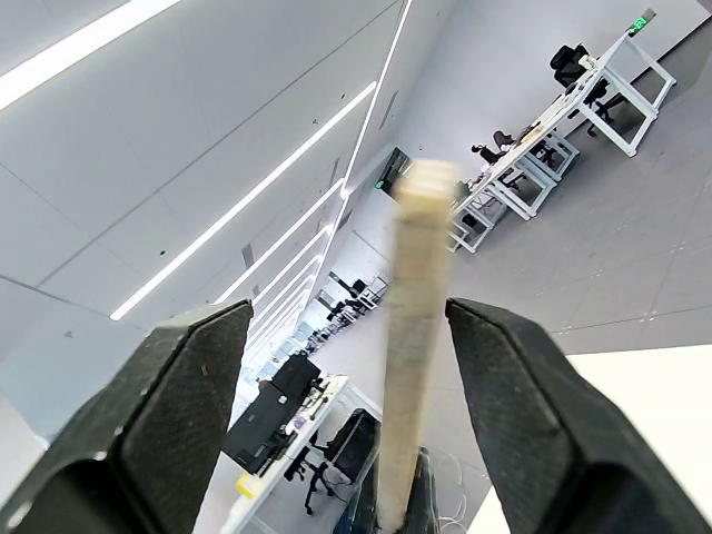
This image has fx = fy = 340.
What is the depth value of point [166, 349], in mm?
The camera is 69 mm from point [166, 349].
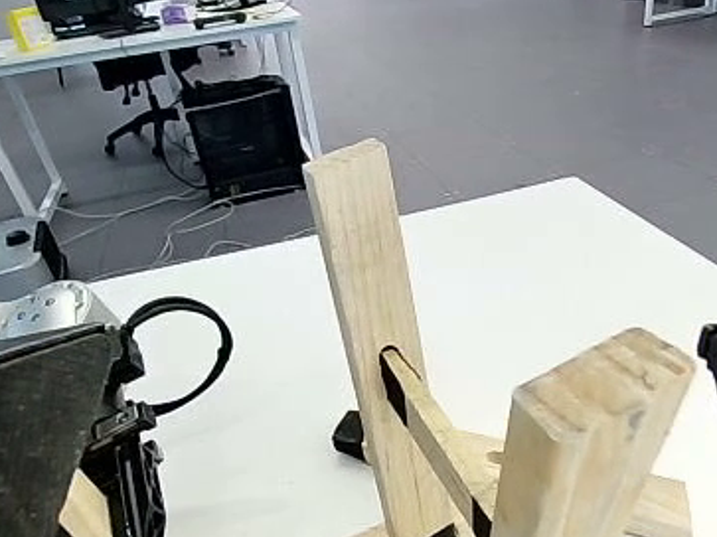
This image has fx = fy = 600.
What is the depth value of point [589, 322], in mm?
The camera is 507 mm from point [589, 322].
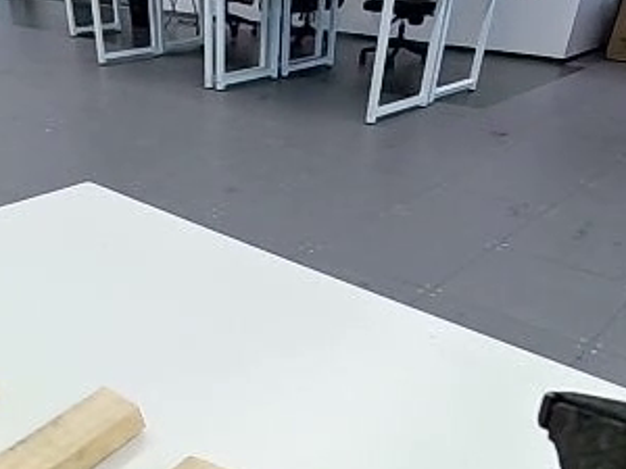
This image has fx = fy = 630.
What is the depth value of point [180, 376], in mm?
The camera is 401 mm from point [180, 376].
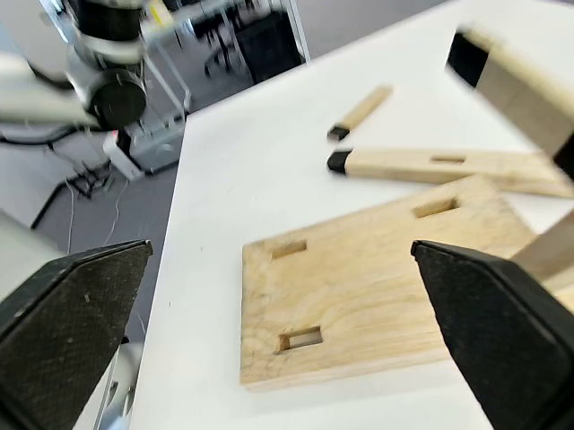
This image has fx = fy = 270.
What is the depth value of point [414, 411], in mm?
The camera is 168 mm from point [414, 411].
